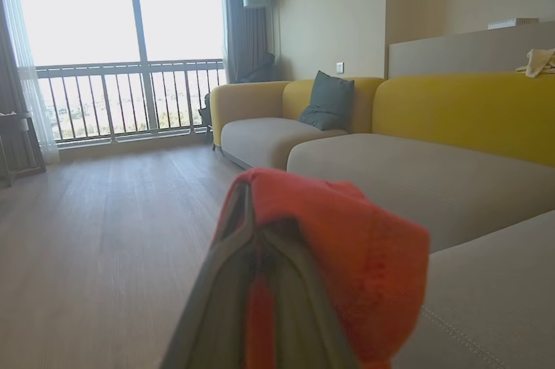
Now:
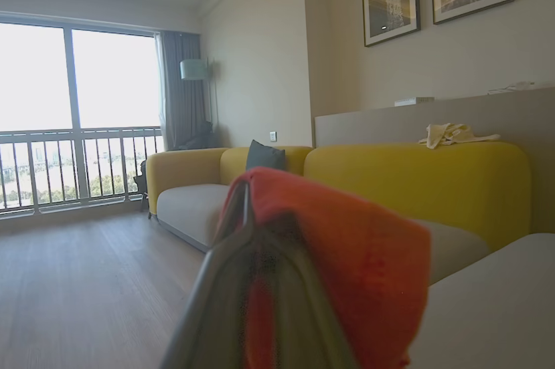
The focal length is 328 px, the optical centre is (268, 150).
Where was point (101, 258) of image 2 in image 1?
[173, 182]
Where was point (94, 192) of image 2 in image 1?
[162, 124]
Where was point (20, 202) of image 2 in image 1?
[99, 131]
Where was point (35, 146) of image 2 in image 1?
[108, 78]
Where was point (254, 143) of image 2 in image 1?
[320, 74]
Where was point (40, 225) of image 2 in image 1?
[117, 153]
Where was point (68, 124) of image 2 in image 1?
[136, 57]
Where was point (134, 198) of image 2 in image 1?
[199, 130]
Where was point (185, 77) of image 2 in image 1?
[247, 5]
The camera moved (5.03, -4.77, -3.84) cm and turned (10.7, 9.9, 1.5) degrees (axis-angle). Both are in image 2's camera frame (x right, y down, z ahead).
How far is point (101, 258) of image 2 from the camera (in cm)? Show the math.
Match in image 1: (173, 182)
Lens distortion: small
Corrected for the turn = (173, 182) rotated by (-10.7, -9.9, -1.5) degrees = (104, 254)
Disparity in y = 254 - 258 = -4 px, too small to triangulate
Estimated depth: about 208.7 cm
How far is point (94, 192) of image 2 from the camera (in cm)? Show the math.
Match in image 1: (162, 124)
Lens distortion: small
Corrected for the turn = (162, 124) rotated by (-10.7, -9.9, -1.5) degrees = (94, 190)
Disparity in y = 190 - 192 = -2 px, too small to triangulate
Estimated depth: about 326.0 cm
